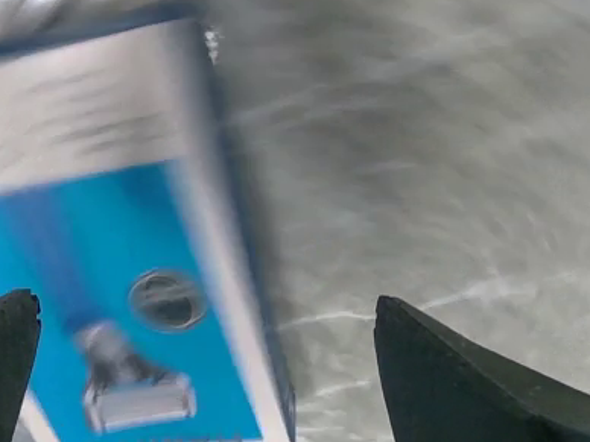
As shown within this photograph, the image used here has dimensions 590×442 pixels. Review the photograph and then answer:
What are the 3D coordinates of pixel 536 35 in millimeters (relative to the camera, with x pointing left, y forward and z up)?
(-77, 202, 60)

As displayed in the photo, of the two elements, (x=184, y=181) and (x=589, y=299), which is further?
(x=589, y=299)

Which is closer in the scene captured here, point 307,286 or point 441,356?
point 441,356

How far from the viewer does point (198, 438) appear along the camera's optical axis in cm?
24.9

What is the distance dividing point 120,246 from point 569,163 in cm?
16.3

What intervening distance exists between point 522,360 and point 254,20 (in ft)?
0.619

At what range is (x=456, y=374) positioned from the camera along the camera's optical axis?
0.098 m

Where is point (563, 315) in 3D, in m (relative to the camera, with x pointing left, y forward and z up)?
(-0.112, 0.262, -0.040)

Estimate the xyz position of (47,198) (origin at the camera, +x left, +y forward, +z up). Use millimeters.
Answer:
(82, 189, 8)

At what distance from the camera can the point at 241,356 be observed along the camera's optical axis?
0.738 ft

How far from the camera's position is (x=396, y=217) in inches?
9.30

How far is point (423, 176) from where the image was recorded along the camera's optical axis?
0.227 meters

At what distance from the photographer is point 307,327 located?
10.40 inches

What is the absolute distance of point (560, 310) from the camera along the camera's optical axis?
0.854 ft

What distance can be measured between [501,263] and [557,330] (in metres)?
0.046

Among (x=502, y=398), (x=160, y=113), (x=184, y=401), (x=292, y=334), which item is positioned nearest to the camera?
(x=502, y=398)

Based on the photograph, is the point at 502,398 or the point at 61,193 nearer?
the point at 502,398

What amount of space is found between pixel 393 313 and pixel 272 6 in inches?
4.42

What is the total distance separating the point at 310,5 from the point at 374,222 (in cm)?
8.6

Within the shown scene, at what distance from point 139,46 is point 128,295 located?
90mm

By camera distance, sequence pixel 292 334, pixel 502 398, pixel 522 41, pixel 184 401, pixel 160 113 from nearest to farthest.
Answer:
pixel 502 398 → pixel 160 113 → pixel 522 41 → pixel 184 401 → pixel 292 334

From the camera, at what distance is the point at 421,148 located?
0.221 m

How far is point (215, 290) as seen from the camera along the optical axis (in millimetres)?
209
